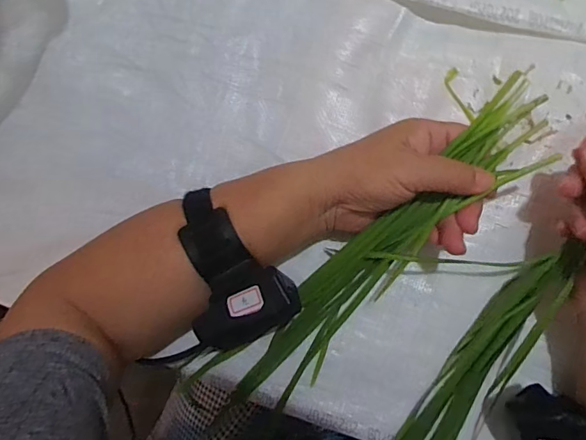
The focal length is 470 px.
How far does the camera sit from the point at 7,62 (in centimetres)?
39.5

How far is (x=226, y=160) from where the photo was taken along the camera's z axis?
37.7 centimetres

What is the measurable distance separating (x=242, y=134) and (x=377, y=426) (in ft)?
0.803

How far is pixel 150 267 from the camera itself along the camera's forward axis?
313 mm

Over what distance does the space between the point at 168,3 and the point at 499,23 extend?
26.4 centimetres

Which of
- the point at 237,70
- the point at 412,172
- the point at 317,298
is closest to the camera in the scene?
the point at 412,172

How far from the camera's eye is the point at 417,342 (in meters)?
0.348

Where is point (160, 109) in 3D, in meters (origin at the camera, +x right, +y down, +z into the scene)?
(-0.108, -0.090, 0.385)

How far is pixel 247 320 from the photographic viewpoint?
0.308m

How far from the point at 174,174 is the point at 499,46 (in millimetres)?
272

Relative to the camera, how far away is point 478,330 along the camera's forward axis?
33.5 centimetres

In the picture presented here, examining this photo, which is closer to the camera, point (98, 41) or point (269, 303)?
point (269, 303)

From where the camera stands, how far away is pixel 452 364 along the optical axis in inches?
13.37

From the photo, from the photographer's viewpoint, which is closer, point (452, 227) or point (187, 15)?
point (452, 227)

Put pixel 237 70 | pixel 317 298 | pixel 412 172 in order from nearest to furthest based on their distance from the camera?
pixel 412 172 < pixel 317 298 < pixel 237 70

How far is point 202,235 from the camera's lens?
31.0 cm

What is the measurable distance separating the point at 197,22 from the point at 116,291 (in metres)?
0.226

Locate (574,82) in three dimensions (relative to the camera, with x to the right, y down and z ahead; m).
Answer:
(0.206, -0.101, 0.346)

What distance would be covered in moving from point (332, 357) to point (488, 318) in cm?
11.5

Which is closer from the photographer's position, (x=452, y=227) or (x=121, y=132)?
(x=452, y=227)

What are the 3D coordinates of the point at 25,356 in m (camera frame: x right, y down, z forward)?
(-0.154, 0.079, 0.272)

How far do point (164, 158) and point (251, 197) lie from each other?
3.99 inches

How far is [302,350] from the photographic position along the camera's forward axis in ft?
1.159
